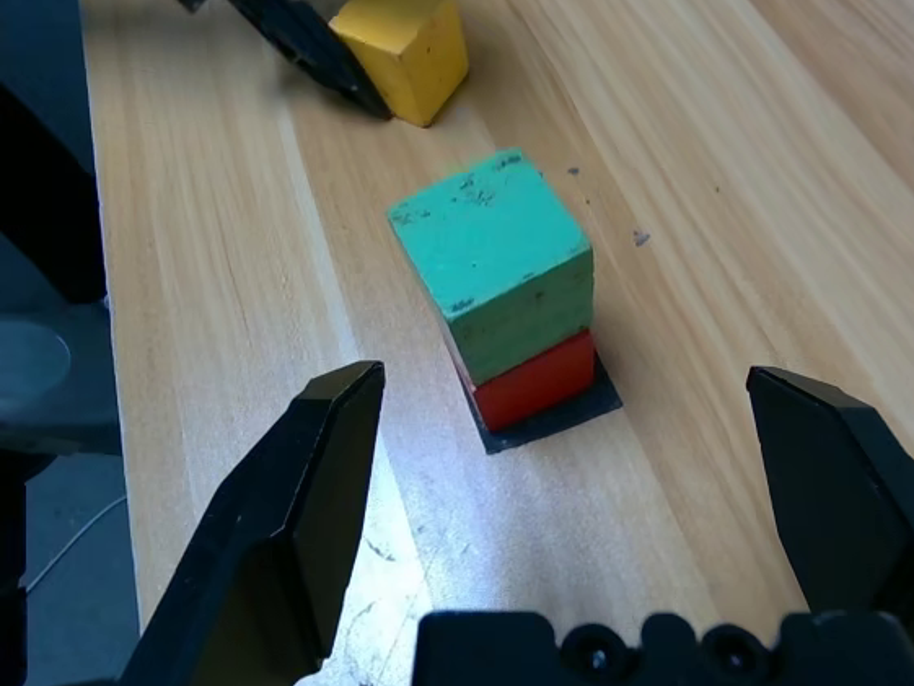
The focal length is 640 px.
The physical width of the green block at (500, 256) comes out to 4.1 centimeters.
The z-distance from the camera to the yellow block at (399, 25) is 26.0 centimeters.
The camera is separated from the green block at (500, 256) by 16.4 centimeters.
